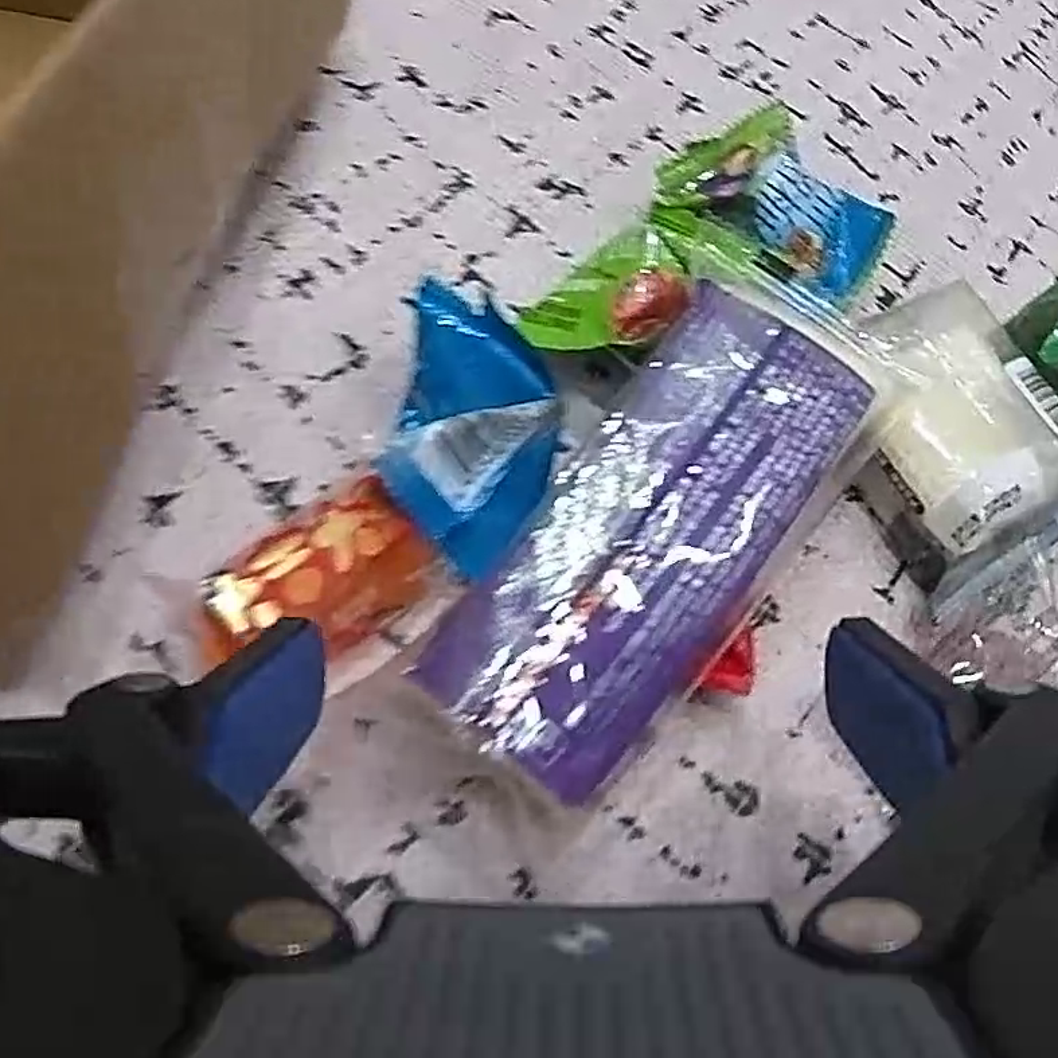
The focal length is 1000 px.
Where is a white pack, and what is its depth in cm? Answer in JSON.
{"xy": [967, 428], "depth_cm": 20.6}
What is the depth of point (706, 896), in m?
0.166
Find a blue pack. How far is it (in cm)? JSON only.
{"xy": [476, 428], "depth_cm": 18.7}
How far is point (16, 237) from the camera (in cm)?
12.4
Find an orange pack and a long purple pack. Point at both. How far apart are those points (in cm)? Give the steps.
Orange pack: at (321, 576), depth ≈ 16.8 cm
Long purple pack: at (658, 508), depth ≈ 17.0 cm
Gap across the image ≈ 5.9 cm
Depth gap = 17.0 − 16.8 = 0.2 cm
Straight-line distance = √(gap across the image² + depth gap²) = √(5.9² + 0.2²) = 5.9 cm
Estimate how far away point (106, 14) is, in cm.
13.1
